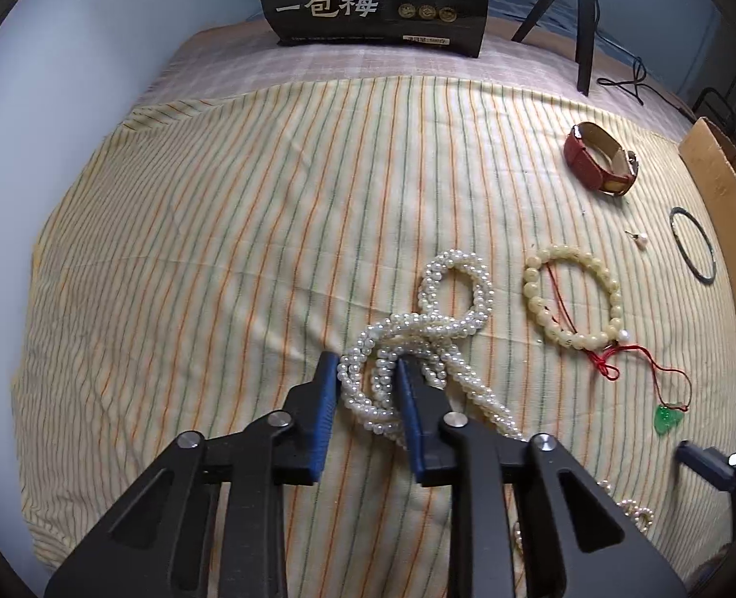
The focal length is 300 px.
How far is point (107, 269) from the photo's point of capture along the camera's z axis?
0.15 meters

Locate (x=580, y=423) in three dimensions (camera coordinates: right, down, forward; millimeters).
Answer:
(101, 60, 107)

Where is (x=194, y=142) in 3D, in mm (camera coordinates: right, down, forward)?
(-134, -119, 180)

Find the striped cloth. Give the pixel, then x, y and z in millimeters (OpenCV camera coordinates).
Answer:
(218, 252), at (-80, -24, 145)

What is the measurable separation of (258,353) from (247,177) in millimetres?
107

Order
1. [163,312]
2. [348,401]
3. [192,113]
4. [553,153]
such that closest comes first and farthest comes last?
[348,401] → [163,312] → [553,153] → [192,113]

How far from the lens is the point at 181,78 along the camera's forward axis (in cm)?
24.2

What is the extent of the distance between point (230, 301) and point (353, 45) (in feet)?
0.92

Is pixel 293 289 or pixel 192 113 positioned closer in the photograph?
pixel 293 289

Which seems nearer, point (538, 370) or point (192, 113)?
point (538, 370)

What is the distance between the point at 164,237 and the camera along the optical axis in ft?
0.49

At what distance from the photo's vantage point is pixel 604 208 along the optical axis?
0.473 feet

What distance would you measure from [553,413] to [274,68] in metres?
0.34

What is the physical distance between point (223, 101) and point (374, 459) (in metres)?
0.28

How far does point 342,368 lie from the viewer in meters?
0.12

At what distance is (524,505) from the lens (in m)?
0.06

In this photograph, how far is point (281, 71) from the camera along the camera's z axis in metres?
0.21

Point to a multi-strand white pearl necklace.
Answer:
(441,315)

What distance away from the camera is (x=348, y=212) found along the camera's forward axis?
0.491ft
